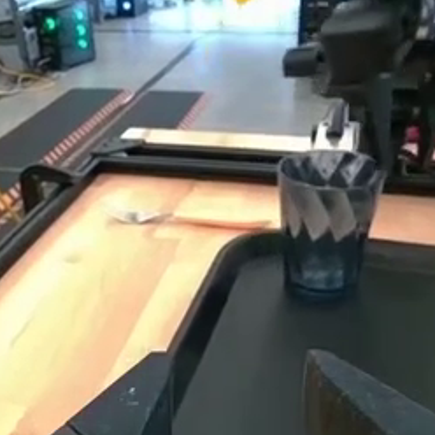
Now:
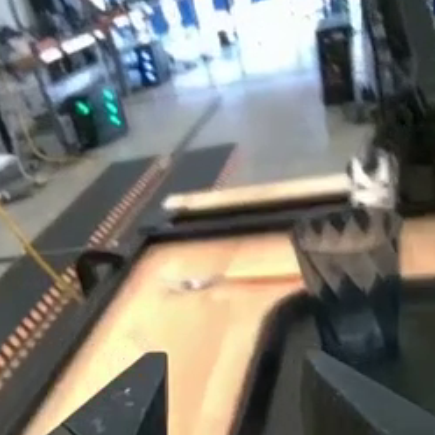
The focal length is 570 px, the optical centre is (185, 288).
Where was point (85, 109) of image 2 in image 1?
[51, 25]
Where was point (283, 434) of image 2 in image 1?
[208, 373]
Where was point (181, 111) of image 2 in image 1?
[153, 49]
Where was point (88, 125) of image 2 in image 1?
[53, 43]
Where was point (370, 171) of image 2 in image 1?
[334, 137]
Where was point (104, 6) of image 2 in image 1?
out of view
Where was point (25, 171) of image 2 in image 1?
out of view
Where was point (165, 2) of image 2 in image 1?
out of view
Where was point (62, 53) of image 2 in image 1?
out of view
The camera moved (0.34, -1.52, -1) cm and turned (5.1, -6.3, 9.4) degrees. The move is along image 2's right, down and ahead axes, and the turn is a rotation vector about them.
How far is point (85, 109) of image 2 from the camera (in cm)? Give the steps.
Match in image 1: (51, 25)
Lens distortion: small
Corrected for the turn = (51, 25) rotated by (-5.1, 6.3, -9.4) degrees = (84, 108)
Shift in x = 84 − 85 = -1 px, too small to triangulate
Depth ≈ 501.7 cm
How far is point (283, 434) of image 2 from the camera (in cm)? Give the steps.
Match in image 1: (208, 373)
Lens distortion: small
Corrected for the turn = (208, 373) rotated by (-5.1, 6.3, -9.4) degrees = (290, 417)
Shift in y = 417 − 434 = -17 px
Pixels from centre = 417 − 288 = 129 px
Depth = (focal length × move down − pixels from centre × move ahead) ÷ shift = (570 × (-1.52) − 129 × (-1)) ÷ (-17) = (-866.4 − (-129)) ÷ (-17) = -737.4 ÷ (-17) = 43.4 cm
